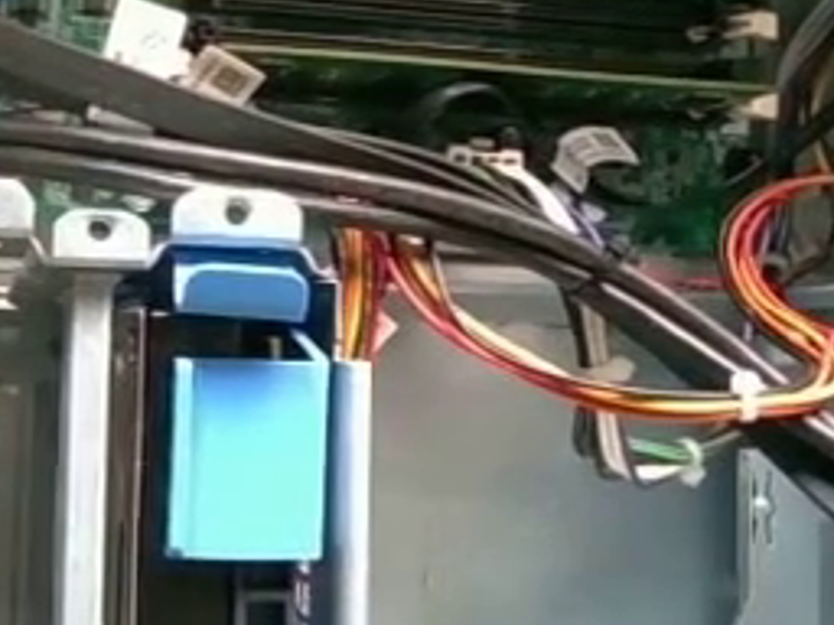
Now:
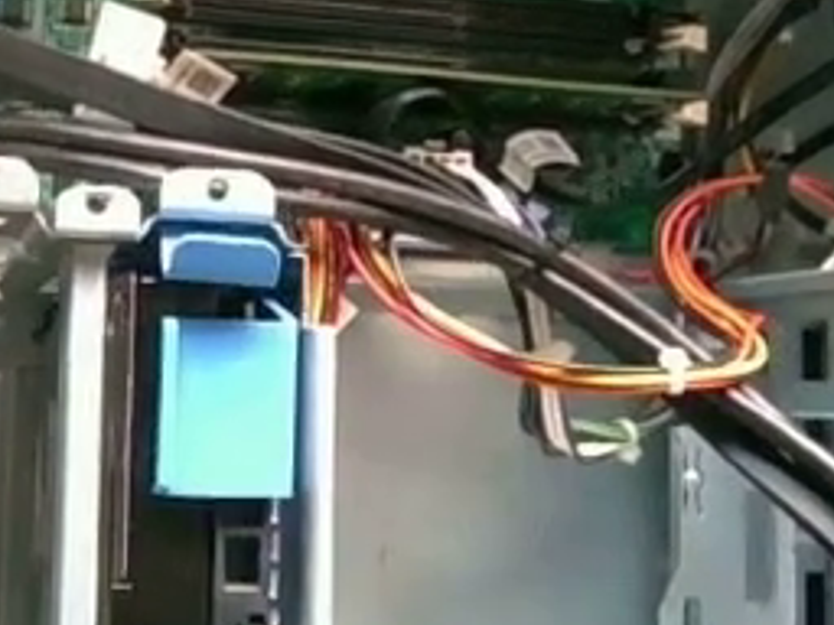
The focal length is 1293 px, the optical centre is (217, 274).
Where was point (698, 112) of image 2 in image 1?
[768, 105]
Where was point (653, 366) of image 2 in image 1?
[722, 391]
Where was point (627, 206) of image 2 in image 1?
[689, 207]
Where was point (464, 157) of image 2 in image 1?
[513, 158]
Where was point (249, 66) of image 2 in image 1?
[280, 60]
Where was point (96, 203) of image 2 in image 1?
[99, 228]
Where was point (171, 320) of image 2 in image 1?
[184, 361]
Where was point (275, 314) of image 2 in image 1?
[303, 350]
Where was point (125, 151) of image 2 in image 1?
[142, 157]
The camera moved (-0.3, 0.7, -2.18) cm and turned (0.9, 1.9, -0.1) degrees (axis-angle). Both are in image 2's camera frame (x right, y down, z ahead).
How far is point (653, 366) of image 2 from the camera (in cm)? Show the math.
Same point in image 1: (722, 391)
Lens distortion: small
Corrected for the turn = (722, 391) rotated by (-0.9, -1.9, 0.1) degrees = (674, 411)
Disparity in y = 411 − 366 = 45 px
Pixels from centre = 411 − 274 = 137 px
Depth = (focal length × move down − pixels from centre × move ahead) ÷ disparity = (1293 × 0.7 − 137 × (-2.18)) ÷ 45 = (905.1 − (-298.66)) ÷ 45 = 1203.76 ÷ 45 = 26.8 cm
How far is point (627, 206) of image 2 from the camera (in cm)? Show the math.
Same point in image 1: (689, 207)
Lens distortion: small
Corrected for the turn = (689, 207) rotated by (-0.9, -1.9, 0.1) degrees = (641, 229)
Disparity in y = 229 − 206 = 23 px
Pixels from centre = 229 − 274 = -45 px
Depth = (focal length × move down − pixels from centre × move ahead) ÷ disparity = (1293 × 0.7 − (-45) × (-2.18)) ÷ 23 = (905.1 − 98.1) ÷ 23 = 807 ÷ 23 = 35.1 cm
